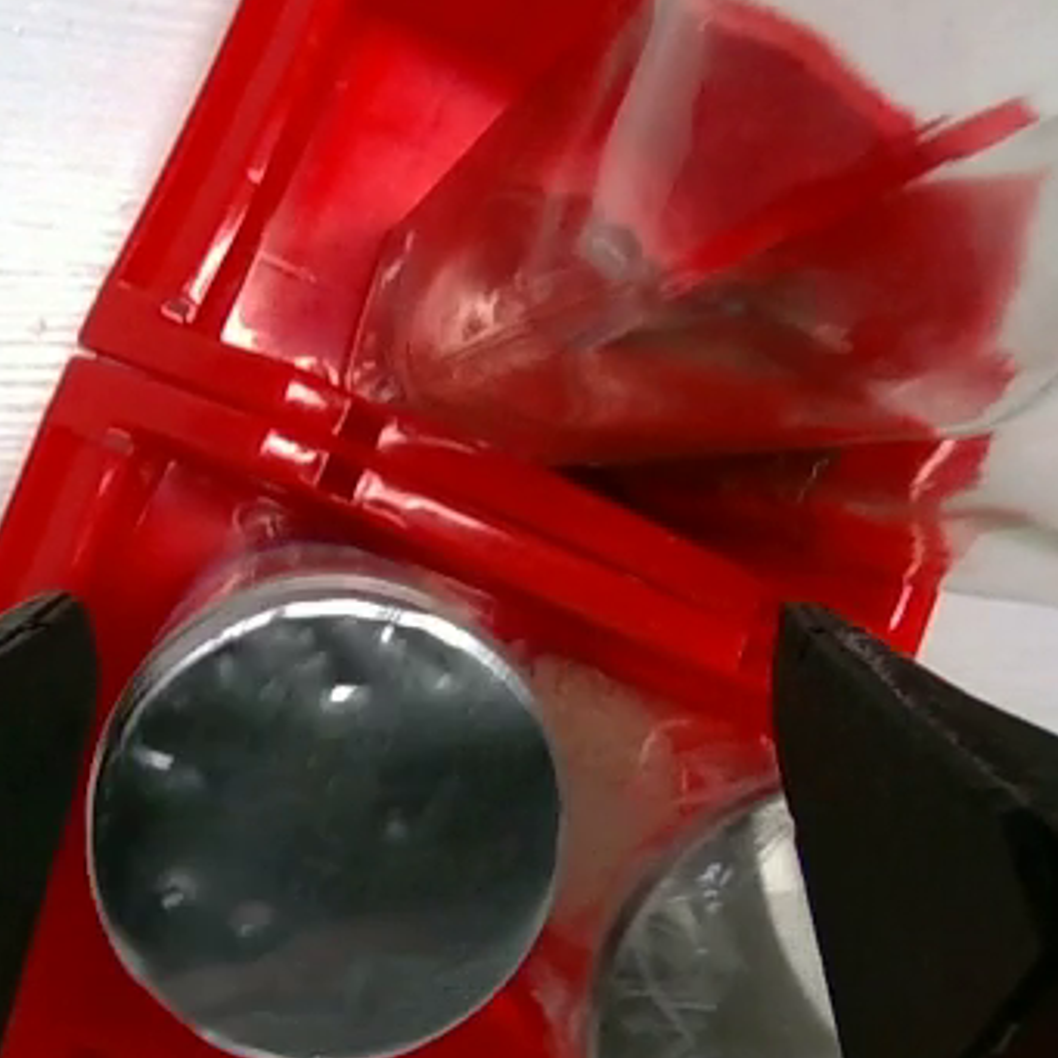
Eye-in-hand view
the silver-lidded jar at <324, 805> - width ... 5.6 cm
